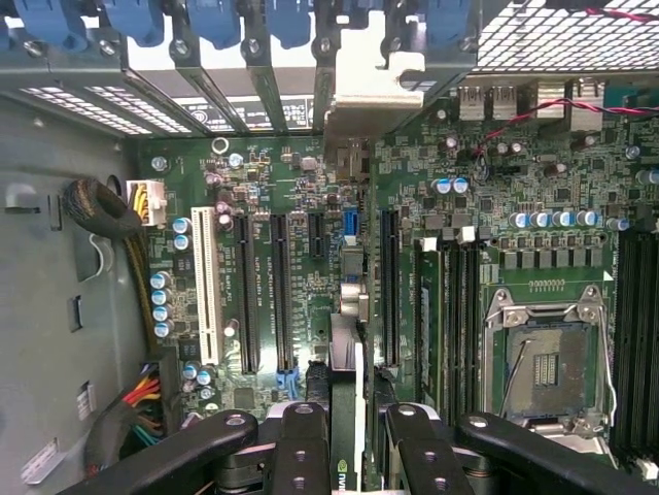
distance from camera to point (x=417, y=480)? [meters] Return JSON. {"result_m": 0.08}
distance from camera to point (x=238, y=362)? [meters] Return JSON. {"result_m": 0.24}
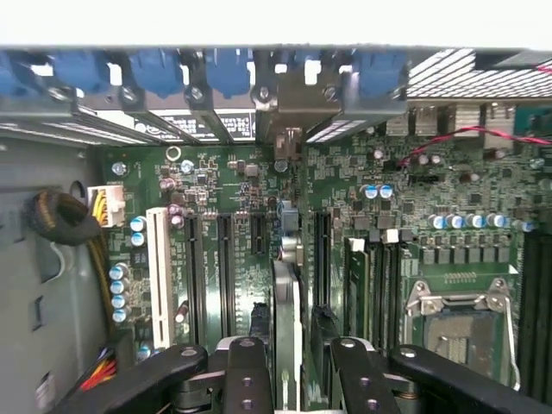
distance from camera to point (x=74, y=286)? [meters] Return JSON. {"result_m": 0.19}
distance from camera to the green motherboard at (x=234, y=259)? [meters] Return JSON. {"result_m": 0.22}
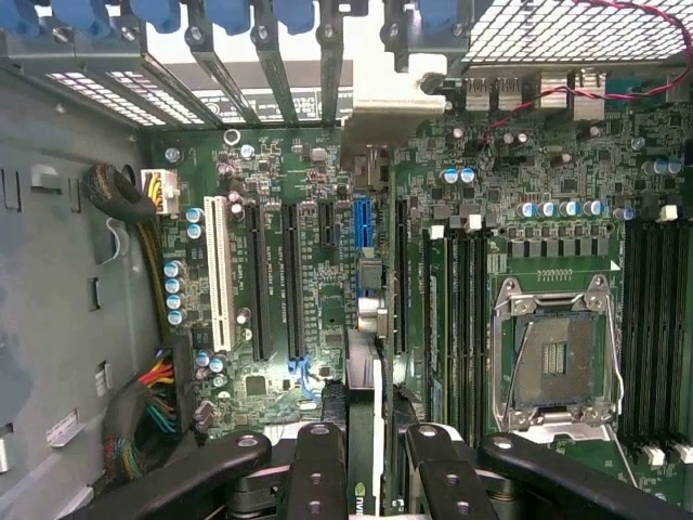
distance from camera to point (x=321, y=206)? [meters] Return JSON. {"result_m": 0.23}
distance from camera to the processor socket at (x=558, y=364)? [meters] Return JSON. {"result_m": 0.26}
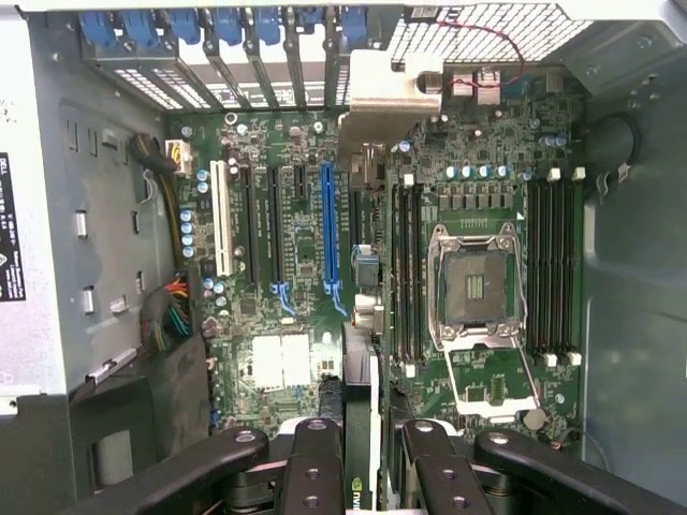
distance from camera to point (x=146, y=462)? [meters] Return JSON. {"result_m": 0.22}
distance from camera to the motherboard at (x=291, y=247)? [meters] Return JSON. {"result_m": 0.33}
